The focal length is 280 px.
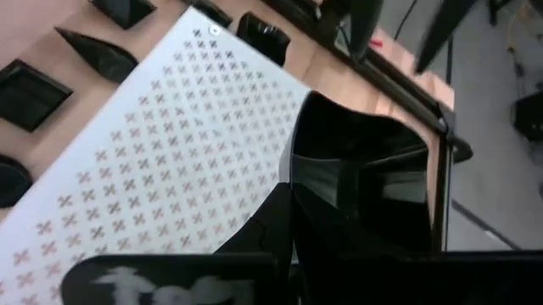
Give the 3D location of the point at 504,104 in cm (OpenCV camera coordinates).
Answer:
(236.4, -46.9, 277.6)

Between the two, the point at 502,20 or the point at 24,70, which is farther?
the point at 502,20

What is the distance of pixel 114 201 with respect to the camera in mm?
168

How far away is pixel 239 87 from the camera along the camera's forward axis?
0.236 metres

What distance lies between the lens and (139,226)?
0.170 meters

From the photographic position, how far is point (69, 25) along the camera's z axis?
1.115 feet

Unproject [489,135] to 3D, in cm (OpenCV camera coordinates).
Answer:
(193.4, -14.1, 243.1)

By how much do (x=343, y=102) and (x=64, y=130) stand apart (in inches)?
16.77

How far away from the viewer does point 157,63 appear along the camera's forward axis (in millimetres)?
210

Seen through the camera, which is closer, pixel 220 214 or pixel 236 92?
pixel 220 214

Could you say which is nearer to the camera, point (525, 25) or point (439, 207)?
point (439, 207)

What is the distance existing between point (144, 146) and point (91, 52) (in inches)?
8.61

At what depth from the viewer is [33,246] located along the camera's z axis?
145mm

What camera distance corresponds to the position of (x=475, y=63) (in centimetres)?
278.8

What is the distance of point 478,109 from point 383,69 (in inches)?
100.09

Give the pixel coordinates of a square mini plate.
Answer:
(361, 182)

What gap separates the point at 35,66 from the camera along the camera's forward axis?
12.14 inches

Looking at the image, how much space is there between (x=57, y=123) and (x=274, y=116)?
0.800 feet
